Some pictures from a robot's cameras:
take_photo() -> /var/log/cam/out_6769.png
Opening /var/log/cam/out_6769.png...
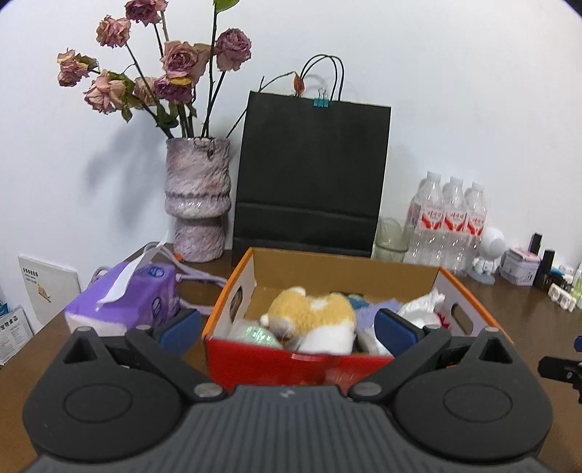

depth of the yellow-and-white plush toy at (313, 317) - 286 mm
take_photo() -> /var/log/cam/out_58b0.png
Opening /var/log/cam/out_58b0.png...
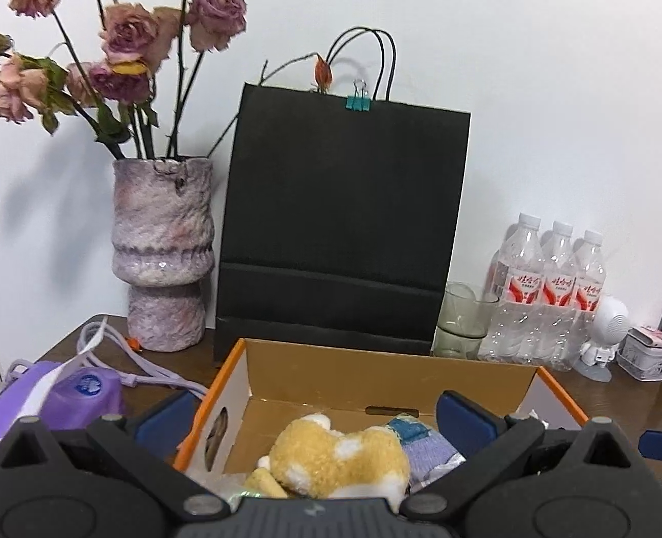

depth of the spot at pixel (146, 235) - 391 mm
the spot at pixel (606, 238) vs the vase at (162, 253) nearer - the vase at (162, 253)
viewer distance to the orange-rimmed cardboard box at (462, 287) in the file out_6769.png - 343 mm
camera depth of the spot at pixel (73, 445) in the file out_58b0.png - 71 mm
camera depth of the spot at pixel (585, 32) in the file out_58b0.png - 429 mm
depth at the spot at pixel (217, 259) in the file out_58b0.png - 495 mm
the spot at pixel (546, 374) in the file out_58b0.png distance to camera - 354 mm
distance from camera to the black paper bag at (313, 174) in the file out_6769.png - 456 mm
